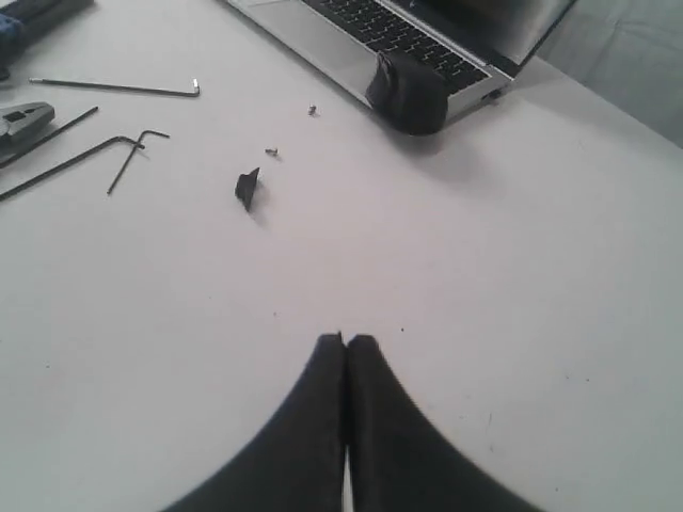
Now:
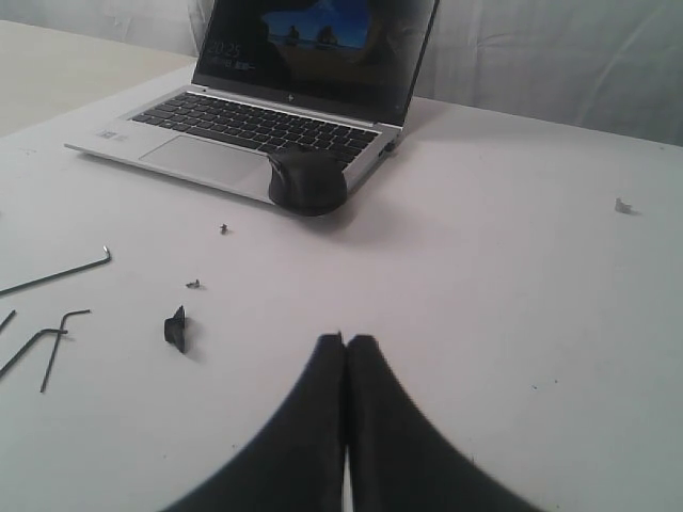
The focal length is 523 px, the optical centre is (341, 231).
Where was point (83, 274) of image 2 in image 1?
[169, 99]
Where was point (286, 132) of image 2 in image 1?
[397, 38]
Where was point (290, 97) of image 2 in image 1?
[411, 4]
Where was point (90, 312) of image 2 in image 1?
[168, 137]
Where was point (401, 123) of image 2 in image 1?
[514, 74]
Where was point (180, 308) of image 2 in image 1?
[256, 170]
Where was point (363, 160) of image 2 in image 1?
[465, 97]
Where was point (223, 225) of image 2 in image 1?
[313, 106]
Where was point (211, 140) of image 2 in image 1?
[323, 16]
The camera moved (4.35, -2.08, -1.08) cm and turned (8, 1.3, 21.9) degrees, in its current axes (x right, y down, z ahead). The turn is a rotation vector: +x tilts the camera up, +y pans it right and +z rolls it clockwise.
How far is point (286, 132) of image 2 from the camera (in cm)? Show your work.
In image 1: (397, 38)
Lens distortion: small
With the camera's turn undone = (397, 38) rotated by (-8, -1.3, -21.9) degrees = (324, 112)
Disparity in x = 324 − 286 = 38 px
Pixels from centre = 324 − 341 = -17 px
Depth = (focal length × move right − pixels from centre × move ahead) ÷ disparity = (523 × 4.35 − (-17) × (-1.08)) ÷ 38 = (2275.05 − 18.36) ÷ 38 = 2256.69 ÷ 38 = 59.4 cm
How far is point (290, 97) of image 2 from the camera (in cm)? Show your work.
In image 1: (411, 4)
Lens distortion: small
With the camera's turn undone = (411, 4) rotated by (-8, -1.3, -21.9) degrees = (324, 78)
Disparity in x = 324 − 290 = 34 px
Pixels from centre = 324 − 341 = -17 px
Depth = (focal length × move right − pixels from centre × move ahead) ÷ disparity = (523 × 4.35 − (-17) × (-1.08)) ÷ 34 = (2275.05 − 18.36) ÷ 34 = 2256.69 ÷ 34 = 66.4 cm
